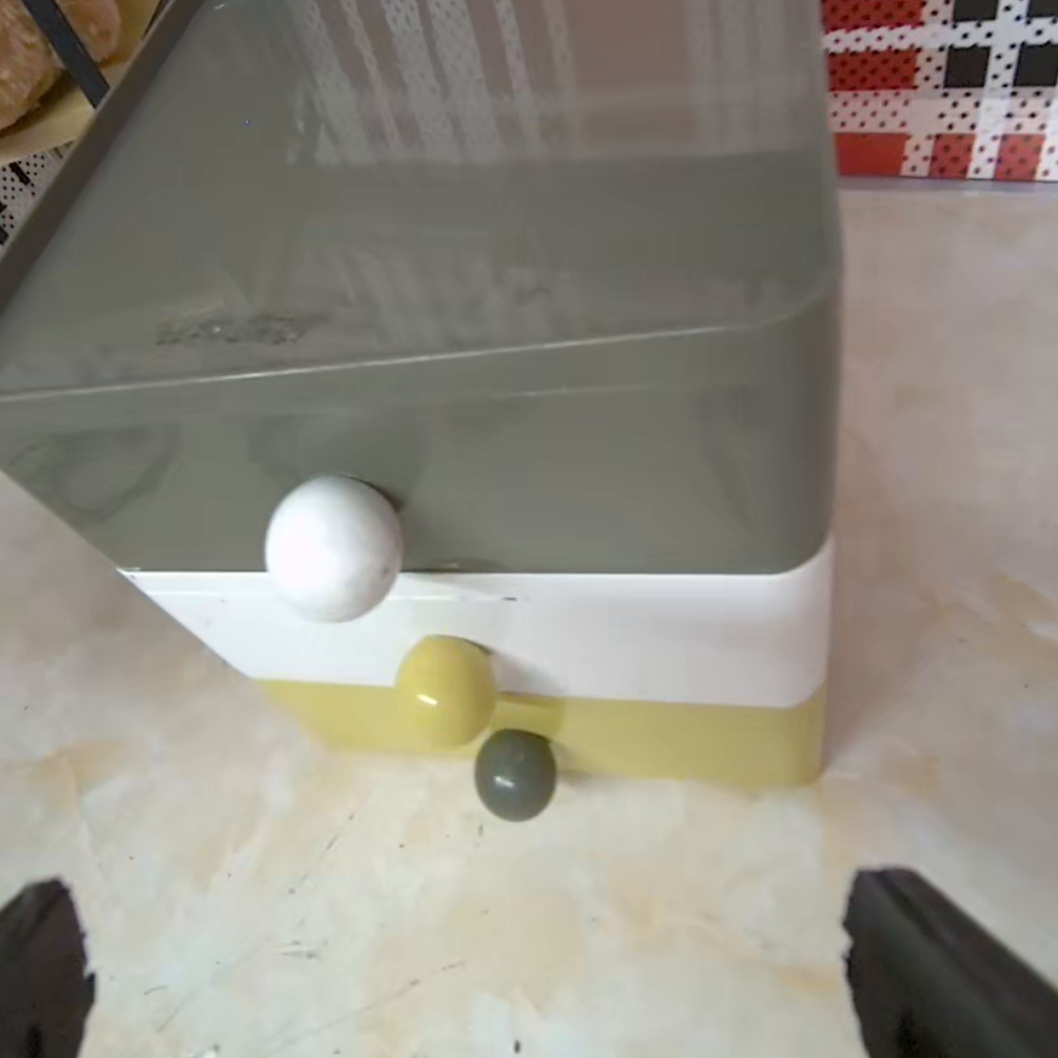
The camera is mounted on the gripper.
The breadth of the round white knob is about 28 mm.
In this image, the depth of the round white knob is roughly 164 mm.
